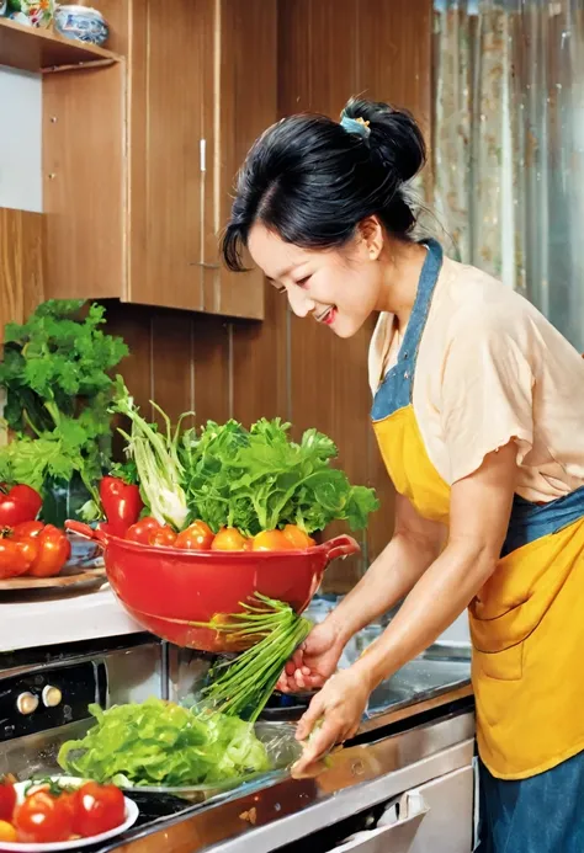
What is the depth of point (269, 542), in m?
1.524
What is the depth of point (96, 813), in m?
1.129
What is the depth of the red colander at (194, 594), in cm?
148.6
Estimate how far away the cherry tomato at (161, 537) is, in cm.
154.7
